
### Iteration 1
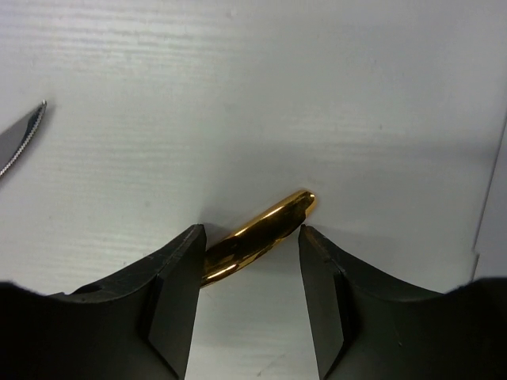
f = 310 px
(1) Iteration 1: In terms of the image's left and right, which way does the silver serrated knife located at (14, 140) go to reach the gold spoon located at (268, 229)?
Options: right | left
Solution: right
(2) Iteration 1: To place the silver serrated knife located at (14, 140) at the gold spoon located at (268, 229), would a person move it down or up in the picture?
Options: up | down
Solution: down

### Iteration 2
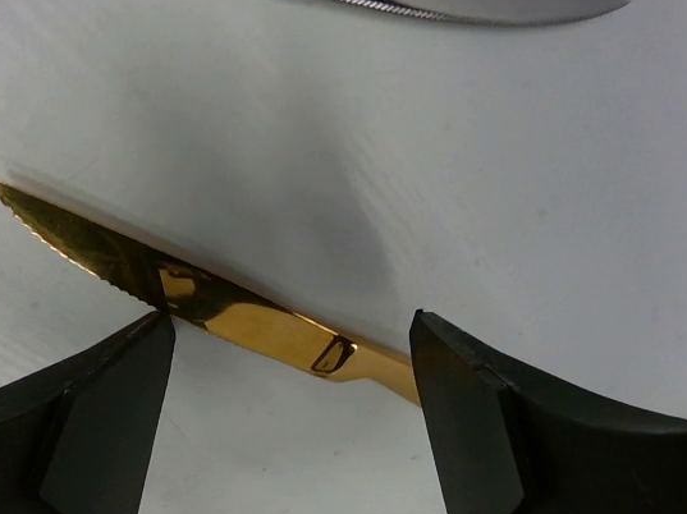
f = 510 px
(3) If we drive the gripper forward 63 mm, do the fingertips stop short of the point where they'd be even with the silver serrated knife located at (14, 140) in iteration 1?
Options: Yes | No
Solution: No
